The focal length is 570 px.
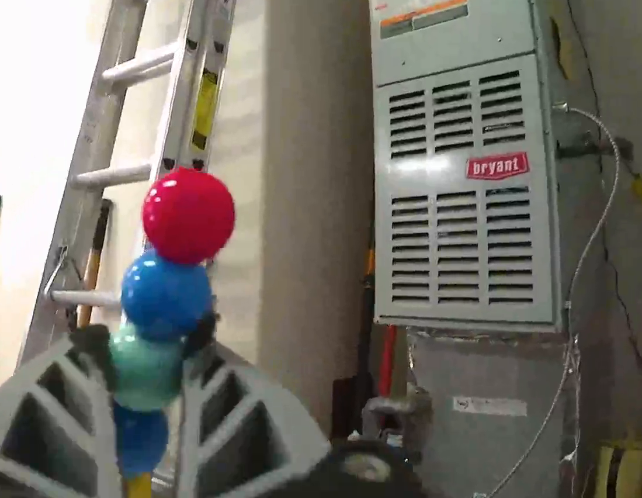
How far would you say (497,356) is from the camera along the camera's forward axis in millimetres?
1289

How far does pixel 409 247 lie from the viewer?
1.24 m

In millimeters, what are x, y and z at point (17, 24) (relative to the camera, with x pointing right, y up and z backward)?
(-1304, 1003, -2210)

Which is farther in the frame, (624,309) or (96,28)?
(96,28)

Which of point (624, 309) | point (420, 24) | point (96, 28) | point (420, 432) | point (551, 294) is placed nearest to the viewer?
point (551, 294)

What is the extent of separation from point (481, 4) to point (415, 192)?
0.40 meters

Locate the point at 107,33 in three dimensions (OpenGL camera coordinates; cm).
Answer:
(-57.0, 60.7, -147.0)

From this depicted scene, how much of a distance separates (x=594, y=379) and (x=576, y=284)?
0.858 feet

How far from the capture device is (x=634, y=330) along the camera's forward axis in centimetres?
166.1

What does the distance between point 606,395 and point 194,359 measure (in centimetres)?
155.3

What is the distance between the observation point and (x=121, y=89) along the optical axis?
58.62 inches

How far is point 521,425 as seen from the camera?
1.25 metres

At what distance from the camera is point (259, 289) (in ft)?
4.59

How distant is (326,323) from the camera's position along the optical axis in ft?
5.36

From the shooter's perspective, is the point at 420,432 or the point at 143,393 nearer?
the point at 143,393

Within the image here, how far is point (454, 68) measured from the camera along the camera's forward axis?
121.5 cm

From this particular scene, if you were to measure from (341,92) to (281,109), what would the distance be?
32.0 centimetres

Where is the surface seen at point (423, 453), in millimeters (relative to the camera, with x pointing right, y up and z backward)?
(235, -451, -1358)

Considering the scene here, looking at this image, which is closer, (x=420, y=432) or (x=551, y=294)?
(x=551, y=294)

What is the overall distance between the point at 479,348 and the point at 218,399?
50.37 inches

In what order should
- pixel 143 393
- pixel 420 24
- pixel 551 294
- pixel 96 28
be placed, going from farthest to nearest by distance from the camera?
pixel 96 28 → pixel 420 24 → pixel 551 294 → pixel 143 393

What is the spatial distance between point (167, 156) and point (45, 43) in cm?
130.8

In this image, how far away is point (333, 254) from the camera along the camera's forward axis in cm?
167.6
